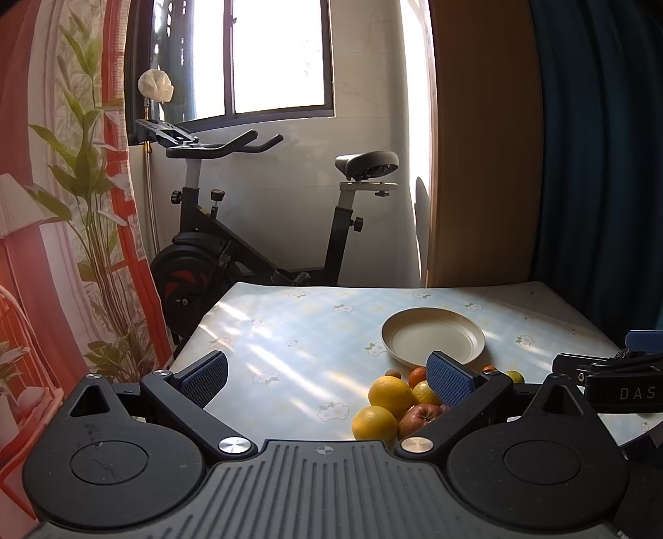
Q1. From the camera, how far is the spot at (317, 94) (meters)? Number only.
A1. 1.27

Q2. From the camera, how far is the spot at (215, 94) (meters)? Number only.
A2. 1.27

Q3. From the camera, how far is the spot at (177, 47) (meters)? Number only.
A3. 1.14

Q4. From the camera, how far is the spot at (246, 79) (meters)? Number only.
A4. 1.24

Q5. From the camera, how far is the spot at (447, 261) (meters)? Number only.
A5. 0.78

